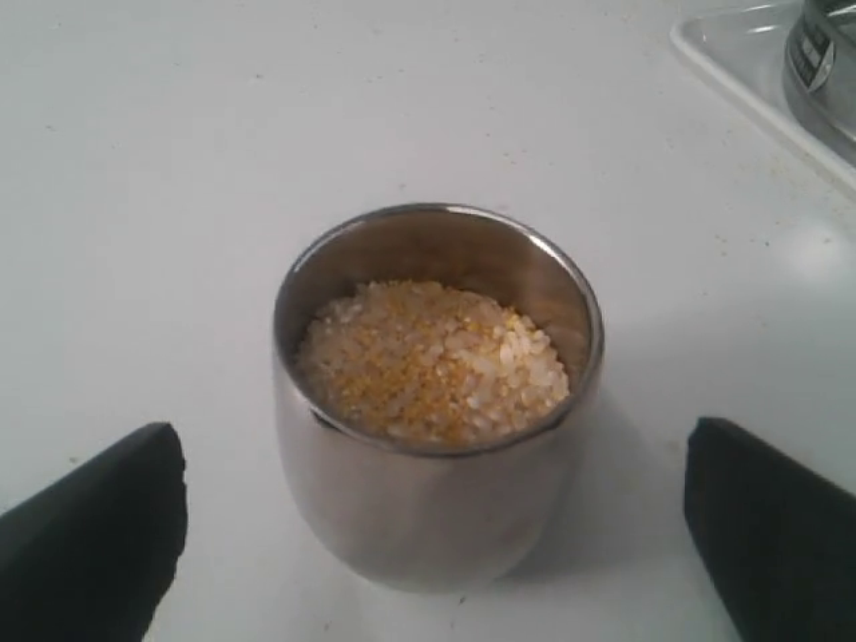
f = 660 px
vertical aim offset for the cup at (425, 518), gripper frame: Down by 1 centimetre
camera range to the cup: 12 centimetres
